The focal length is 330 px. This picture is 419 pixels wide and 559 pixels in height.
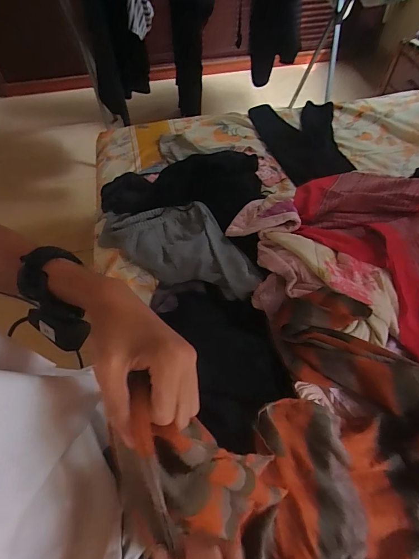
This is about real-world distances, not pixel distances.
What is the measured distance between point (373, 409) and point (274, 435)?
24.9cm

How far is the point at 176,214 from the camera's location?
1.093 metres

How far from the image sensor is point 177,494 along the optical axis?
29.6 cm

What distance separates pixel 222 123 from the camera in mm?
1452

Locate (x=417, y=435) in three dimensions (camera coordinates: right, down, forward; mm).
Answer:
(448, 335, 706)

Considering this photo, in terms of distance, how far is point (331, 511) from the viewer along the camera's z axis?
0.670 metres

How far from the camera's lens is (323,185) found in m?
1.150

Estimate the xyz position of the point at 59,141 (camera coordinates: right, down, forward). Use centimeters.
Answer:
(-114.3, -105.5, 247.9)

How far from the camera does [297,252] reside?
0.882m

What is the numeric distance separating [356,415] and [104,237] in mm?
874

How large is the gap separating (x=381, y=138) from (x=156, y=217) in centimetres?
110.4

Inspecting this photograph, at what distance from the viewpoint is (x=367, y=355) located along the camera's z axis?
0.763 meters

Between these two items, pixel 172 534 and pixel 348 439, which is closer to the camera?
pixel 172 534

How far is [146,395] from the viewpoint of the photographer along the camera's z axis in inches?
9.31

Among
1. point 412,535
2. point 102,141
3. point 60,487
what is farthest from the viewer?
point 102,141

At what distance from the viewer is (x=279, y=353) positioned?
2.667 feet

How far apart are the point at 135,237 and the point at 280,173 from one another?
25.66 inches

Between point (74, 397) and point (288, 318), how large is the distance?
0.576m

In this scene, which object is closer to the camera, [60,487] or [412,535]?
[60,487]

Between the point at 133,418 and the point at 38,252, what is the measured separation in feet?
0.606

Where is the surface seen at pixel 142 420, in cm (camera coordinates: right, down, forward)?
(-4.7, 9.9, 23.1)

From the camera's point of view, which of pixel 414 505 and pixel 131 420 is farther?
pixel 414 505

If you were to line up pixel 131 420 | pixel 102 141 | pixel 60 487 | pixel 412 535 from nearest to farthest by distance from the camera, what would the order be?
pixel 131 420 < pixel 60 487 < pixel 412 535 < pixel 102 141
